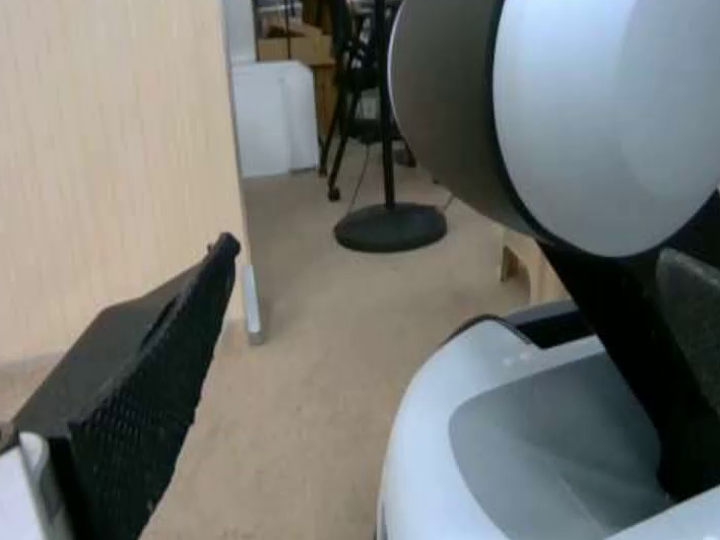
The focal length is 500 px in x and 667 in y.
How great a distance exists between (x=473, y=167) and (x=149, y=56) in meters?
1.03

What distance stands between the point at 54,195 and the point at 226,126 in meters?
0.37

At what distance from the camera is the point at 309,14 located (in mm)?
3673

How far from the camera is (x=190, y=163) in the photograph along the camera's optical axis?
1163 millimetres

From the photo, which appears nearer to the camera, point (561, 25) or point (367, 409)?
point (561, 25)

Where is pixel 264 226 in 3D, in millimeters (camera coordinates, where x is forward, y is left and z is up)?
(1975, 364, 127)

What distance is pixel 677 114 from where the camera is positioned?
0.19 meters

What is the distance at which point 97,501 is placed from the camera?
7.8 centimetres

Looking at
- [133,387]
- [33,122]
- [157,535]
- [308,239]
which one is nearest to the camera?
[133,387]

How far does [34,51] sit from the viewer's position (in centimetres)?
105.9

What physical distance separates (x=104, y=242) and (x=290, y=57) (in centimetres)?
251.7

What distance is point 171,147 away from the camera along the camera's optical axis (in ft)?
3.77

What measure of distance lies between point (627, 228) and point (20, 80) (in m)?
1.20

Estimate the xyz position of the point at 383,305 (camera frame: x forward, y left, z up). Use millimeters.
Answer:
(1270, -64, -67)

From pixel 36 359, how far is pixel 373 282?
804mm

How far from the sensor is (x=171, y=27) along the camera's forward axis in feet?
3.61

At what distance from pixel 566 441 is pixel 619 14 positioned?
370 mm

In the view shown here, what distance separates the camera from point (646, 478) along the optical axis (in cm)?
49.3

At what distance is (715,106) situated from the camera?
19.0 centimetres

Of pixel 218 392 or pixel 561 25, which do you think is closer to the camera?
pixel 561 25

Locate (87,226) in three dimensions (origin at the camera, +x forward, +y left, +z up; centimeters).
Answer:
(114.6, 59.2, 7.1)

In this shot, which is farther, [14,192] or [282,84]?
[282,84]

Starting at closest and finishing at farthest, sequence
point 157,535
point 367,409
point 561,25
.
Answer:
1. point 561,25
2. point 157,535
3. point 367,409
